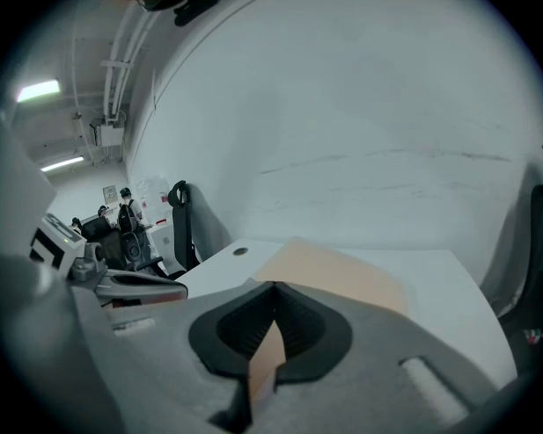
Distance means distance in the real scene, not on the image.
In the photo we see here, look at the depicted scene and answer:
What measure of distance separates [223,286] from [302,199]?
40.9 cm

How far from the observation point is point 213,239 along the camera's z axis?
0.916m

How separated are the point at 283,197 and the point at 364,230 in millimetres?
327

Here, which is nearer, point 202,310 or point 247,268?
point 202,310

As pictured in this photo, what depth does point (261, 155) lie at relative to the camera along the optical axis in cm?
51.6

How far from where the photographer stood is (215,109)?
55.6cm

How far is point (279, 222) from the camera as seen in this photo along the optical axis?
1.892 feet

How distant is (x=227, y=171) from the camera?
25.25 inches

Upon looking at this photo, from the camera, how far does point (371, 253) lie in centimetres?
37.4

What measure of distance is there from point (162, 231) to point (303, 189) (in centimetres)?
131.3

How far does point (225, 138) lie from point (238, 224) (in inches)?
17.82

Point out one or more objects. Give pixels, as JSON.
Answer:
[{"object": "box", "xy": [336, 271]}]

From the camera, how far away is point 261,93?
42.1 centimetres

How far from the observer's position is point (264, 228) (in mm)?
632

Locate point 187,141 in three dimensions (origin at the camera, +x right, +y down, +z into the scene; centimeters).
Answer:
(-57.4, -51.5, 74.9)

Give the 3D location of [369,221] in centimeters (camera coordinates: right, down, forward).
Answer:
(32.9, 1.8, 38.6)

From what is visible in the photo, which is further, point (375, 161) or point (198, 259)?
point (198, 259)
